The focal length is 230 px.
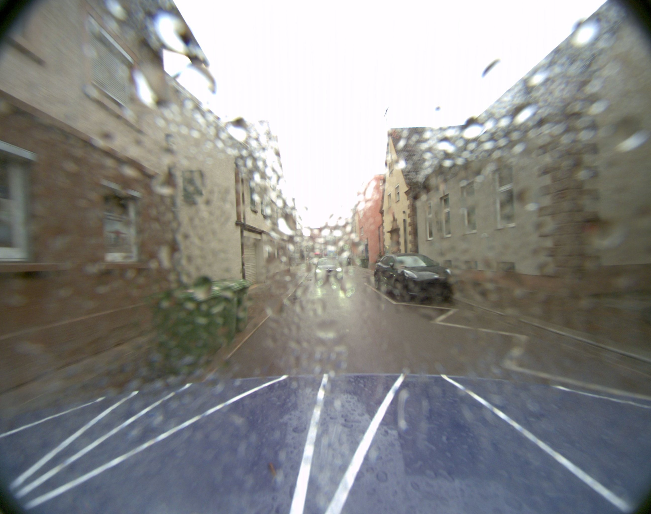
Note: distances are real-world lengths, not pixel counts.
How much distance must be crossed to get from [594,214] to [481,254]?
149 inches

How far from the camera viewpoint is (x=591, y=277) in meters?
6.24

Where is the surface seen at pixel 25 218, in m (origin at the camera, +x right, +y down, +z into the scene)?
(-3.90, -0.53, 2.95)

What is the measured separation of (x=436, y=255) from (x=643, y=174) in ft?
26.2

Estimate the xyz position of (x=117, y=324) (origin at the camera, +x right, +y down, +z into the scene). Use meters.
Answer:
(-3.78, 1.17, 4.13)

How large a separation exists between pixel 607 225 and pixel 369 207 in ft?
80.8

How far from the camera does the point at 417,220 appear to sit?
16.0 metres

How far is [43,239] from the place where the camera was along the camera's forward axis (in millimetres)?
3105

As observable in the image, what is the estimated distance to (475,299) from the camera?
408 inches

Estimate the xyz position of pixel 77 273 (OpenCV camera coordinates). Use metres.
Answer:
(-3.84, 0.22, 3.53)

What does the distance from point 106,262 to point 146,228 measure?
3.52ft

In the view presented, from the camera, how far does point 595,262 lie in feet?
20.3

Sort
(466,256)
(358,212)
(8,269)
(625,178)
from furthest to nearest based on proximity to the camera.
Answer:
(358,212), (466,256), (625,178), (8,269)

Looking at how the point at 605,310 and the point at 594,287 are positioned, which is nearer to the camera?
the point at 605,310

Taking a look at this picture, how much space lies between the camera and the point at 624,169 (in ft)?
20.4

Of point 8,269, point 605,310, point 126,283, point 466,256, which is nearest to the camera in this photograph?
point 8,269

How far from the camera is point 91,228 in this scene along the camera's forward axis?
375 cm

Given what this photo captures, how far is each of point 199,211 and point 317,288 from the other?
6541mm

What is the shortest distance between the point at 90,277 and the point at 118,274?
481mm

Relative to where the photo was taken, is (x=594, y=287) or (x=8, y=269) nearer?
(x=8, y=269)

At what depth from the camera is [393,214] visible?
20.2m

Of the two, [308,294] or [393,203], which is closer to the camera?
[308,294]

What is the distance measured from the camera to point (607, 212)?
6213mm
